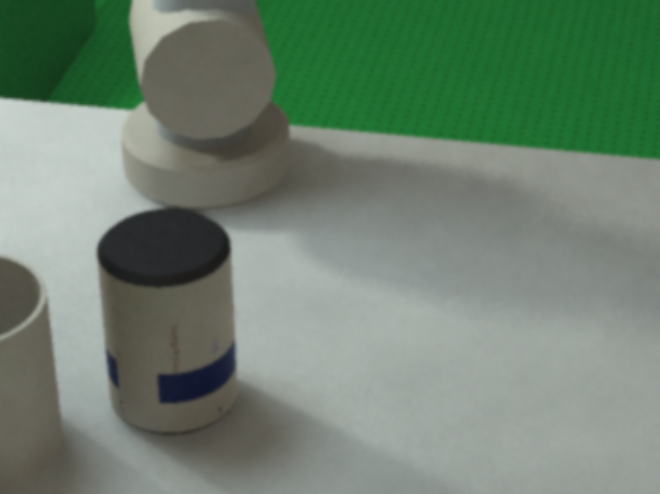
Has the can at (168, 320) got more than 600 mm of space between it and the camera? Yes.
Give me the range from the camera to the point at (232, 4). 1217 mm.
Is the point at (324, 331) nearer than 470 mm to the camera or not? No.
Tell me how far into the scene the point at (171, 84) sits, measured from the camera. 1222 mm.
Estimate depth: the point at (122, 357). 1052 mm.
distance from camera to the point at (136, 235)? 1047 mm.
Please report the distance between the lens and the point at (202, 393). 1062 mm.
